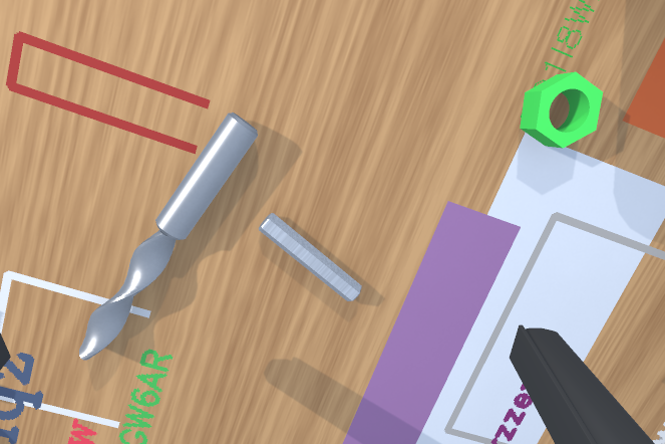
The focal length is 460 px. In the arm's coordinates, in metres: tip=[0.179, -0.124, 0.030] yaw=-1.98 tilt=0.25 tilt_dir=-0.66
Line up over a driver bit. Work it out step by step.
Driver bit: at (310, 257)
Going straight down, the gripper lands at: (265, 274)
Gap right in the image: about 0.012 m
Gap up in the image: about 0.006 m
Image right, in the arm's axes = (cos(yaw), sin(yaw)) = (cos(-1.98), sin(-1.98)) = (-0.398, -0.917)
Image up, in the arm's axes = (-sin(yaw), cos(yaw)) = (0.917, -0.398)
Move = gap right * image right + gap up * image up = 0.012 * (-0.398, -0.917) + 0.006 * (0.917, -0.398) = (0.001, -0.013) m
Target = tip + move = (0.179, -0.124) + (0.001, -0.013) = (0.180, -0.137) m
Length of the move = sqrt(0.001^2 + (-0.013)^2) = 0.013 m
Lined up before moving (within 0.02 m)? 0.013 < 0.02, so yes
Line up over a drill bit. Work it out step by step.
Drill bit: at (172, 227)
Going straight down, the gripper lands at: (265, 274)
Gap right in the image: about -0.023 m
Gap up in the image: about 0.016 m
Image right, in the arm's axes = (cos(yaw), sin(yaw)) = (cos(-1.98), sin(-1.98)) = (-0.398, -0.917)
Image up, in the arm's axes = (-sin(yaw), cos(yaw)) = (0.917, -0.398)
Move = gap right * image right + gap up * image up = -0.023 * (-0.398, -0.917) + 0.016 * (0.917, -0.398) = (0.024, 0.015) m
Target = tip + move = (0.179, -0.124) + (0.024, 0.015) = (0.203, -0.109) m
Length of the move = sqrt(0.024^2 + 0.015^2) = 0.028 m
Lined up before moving (within 0.02 m)? 0.028 >= 0.02, so no
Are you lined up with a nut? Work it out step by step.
Nut: at (578, 109)
Going straight down, the gripper lands at: (265, 274)
Gap right in the image: about 0.084 m
Gap up in the image: about 0.045 m
Image right, in the arm's axes = (cos(yaw), sin(yaw)) = (cos(-1.98), sin(-1.98)) = (-0.398, -0.917)
Image up, in the arm's axes = (-sin(yaw), cos(yaw)) = (0.917, -0.398)
Move = gap right * image right + gap up * image up = 0.084 * (-0.398, -0.917) + 0.045 * (0.917, -0.398) = (0.008, -0.095) m
Target = tip + move = (0.179, -0.124) + (0.008, -0.095) = (0.187, -0.219) m
Length of the move = sqrt(0.008^2 + (-0.095)^2) = 0.095 m
Lined up (within 0.02 m)? 0.095 >= 0.02, so no
